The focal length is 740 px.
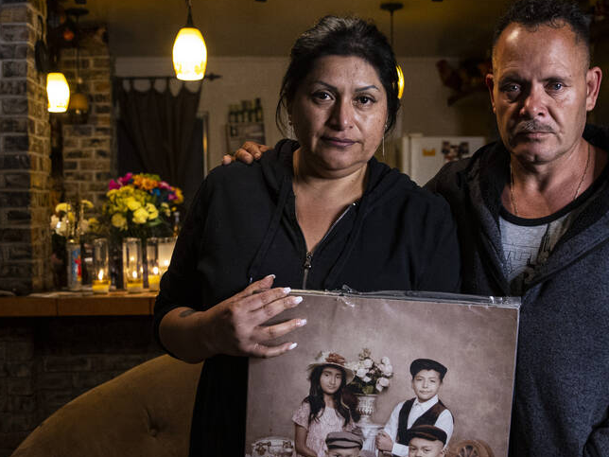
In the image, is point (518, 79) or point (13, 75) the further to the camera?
point (13, 75)

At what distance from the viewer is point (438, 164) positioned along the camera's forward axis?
6.80m

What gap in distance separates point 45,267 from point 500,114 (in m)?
2.99

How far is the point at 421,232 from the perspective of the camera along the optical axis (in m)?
1.33

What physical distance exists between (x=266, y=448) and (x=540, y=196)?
0.71m

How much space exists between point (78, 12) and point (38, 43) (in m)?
2.76

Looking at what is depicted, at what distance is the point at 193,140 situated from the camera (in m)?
7.87

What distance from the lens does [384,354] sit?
1.11 meters

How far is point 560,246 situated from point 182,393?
1503 millimetres

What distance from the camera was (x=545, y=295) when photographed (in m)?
1.27

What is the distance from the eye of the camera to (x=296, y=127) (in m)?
1.38

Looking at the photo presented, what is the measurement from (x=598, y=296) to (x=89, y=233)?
3298 mm

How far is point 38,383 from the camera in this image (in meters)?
3.87

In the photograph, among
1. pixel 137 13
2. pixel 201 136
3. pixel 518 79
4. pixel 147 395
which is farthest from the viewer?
pixel 201 136

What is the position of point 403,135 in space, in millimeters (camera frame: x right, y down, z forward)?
(1031, -960, 7738)

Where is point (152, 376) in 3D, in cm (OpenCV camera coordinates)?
(-50, 49, 244)

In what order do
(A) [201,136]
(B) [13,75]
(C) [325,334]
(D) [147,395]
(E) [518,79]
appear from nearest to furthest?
(C) [325,334] < (E) [518,79] < (D) [147,395] < (B) [13,75] < (A) [201,136]

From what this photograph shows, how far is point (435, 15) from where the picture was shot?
6.38m

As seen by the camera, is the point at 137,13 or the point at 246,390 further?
the point at 137,13

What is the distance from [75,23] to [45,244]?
3.20 m

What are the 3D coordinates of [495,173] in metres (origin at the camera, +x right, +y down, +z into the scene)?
(0.38, -0.11, 1.46)

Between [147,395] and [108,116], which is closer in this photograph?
[147,395]

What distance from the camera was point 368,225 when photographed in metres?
1.33
